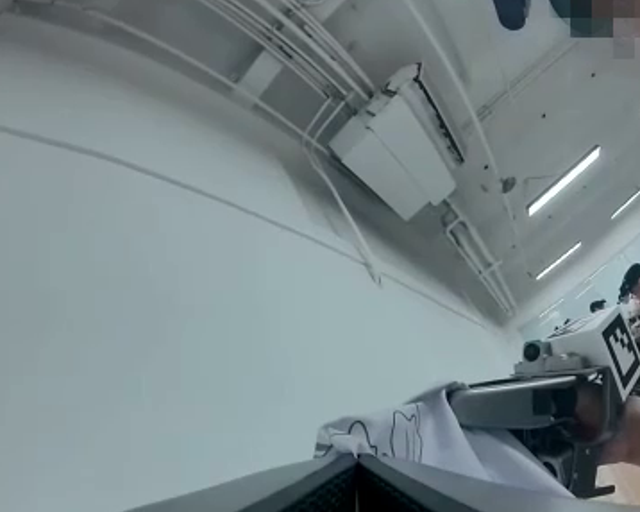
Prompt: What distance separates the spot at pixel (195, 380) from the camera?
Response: 14.0 inches

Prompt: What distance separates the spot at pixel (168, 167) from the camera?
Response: 28.4 inches

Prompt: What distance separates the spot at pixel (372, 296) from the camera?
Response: 41.3 inches

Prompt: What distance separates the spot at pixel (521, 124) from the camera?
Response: 111.5 inches

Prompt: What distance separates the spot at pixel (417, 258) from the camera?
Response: 102.6 inches

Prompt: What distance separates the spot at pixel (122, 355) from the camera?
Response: 12.3 inches

